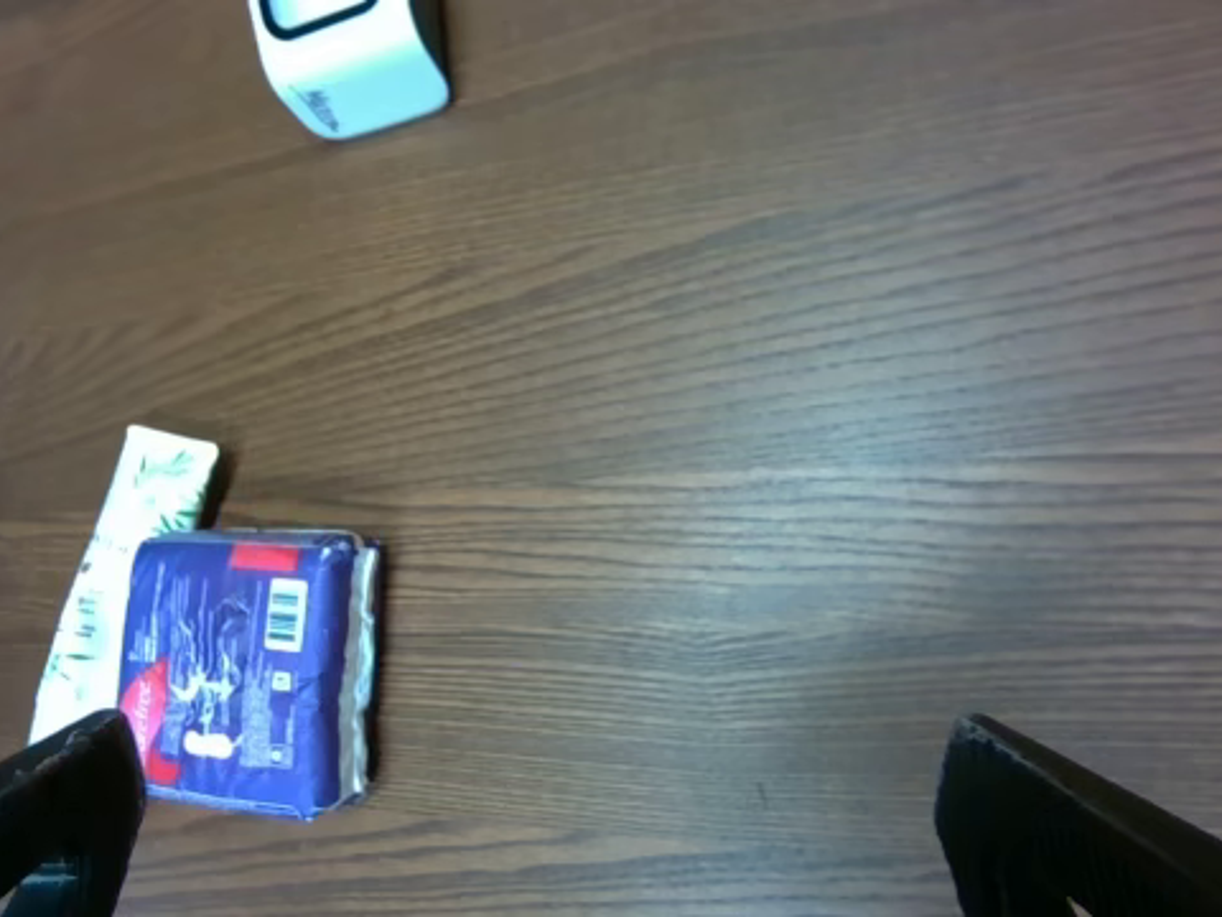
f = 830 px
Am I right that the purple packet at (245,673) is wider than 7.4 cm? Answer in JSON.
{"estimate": true}
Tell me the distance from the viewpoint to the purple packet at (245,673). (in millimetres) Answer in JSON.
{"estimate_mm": 395}
